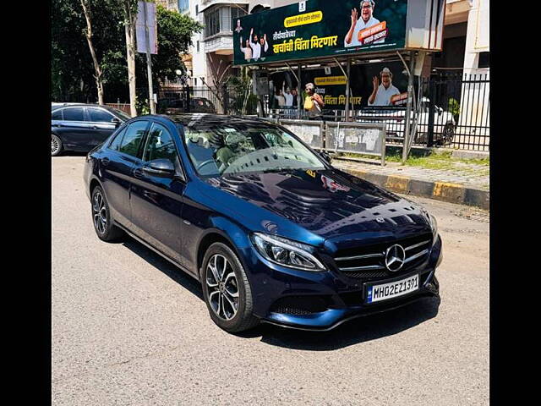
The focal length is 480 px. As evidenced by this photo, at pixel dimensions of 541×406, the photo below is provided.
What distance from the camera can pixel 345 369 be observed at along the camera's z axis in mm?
3125

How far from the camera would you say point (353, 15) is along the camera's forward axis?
443 inches

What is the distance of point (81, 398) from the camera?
112 inches

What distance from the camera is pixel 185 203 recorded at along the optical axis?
13.3ft

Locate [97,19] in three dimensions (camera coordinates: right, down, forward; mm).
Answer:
(-9373, -9923, 26281)

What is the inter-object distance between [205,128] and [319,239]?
2.10 meters

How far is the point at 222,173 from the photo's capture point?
4.25 meters

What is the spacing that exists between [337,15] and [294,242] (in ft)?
32.1

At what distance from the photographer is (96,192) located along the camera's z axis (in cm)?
605

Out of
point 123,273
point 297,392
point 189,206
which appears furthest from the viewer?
point 123,273

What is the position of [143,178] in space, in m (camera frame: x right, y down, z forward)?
(-1.25, -0.24, 4.76)

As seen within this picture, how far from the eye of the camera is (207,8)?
40062mm

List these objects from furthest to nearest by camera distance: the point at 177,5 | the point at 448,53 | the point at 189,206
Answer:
1. the point at 177,5
2. the point at 448,53
3. the point at 189,206

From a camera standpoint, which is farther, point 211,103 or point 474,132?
point 211,103

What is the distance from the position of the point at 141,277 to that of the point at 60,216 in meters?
3.09

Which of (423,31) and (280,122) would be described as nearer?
(423,31)

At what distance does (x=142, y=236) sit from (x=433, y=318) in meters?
2.85

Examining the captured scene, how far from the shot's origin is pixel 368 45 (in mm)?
11031

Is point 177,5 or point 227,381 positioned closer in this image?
point 227,381

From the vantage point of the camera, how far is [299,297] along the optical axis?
3.22 m

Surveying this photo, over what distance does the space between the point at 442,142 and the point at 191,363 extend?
11088 mm

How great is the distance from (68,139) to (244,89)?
944 centimetres

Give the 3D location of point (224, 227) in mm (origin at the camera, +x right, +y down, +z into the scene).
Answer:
(-336, 176, 3537)
